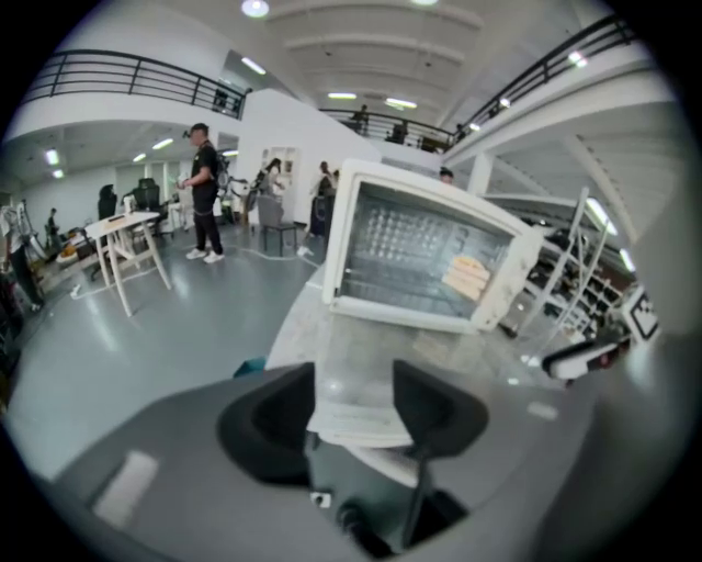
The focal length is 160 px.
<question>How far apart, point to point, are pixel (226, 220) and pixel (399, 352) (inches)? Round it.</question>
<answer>177 in</answer>
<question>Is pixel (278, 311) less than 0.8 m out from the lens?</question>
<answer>No</answer>
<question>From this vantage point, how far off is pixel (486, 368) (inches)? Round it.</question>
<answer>10 in</answer>
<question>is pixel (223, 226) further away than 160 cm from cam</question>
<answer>Yes</answer>
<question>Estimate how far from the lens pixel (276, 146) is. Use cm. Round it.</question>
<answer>303 cm</answer>
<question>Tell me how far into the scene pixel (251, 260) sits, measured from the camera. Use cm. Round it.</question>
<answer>205 cm</answer>
